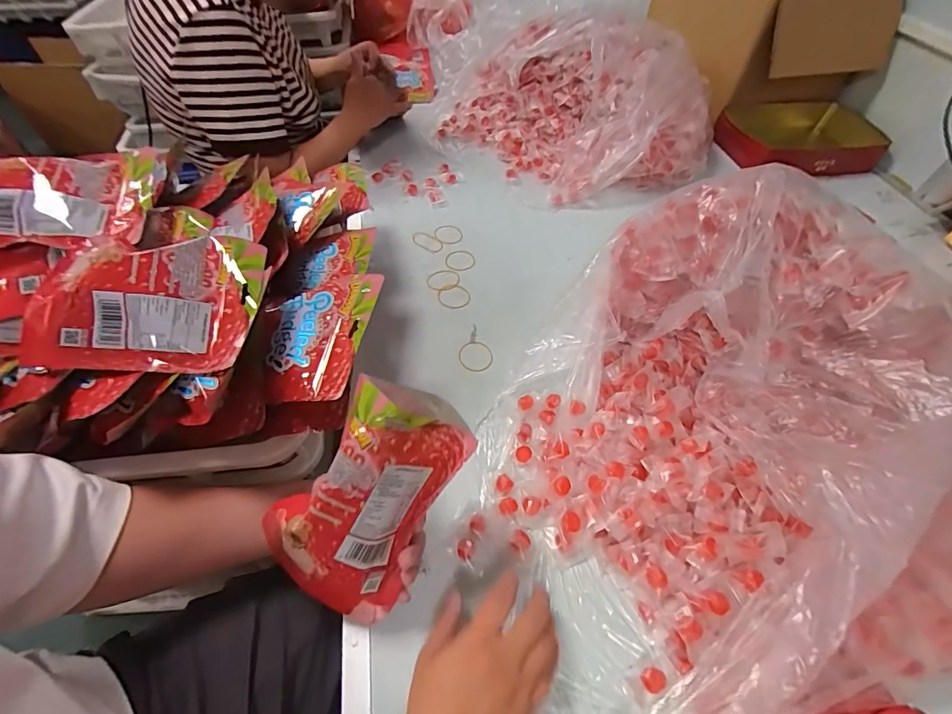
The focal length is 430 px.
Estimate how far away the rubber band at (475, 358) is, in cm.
61.2
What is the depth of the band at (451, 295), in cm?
68.5
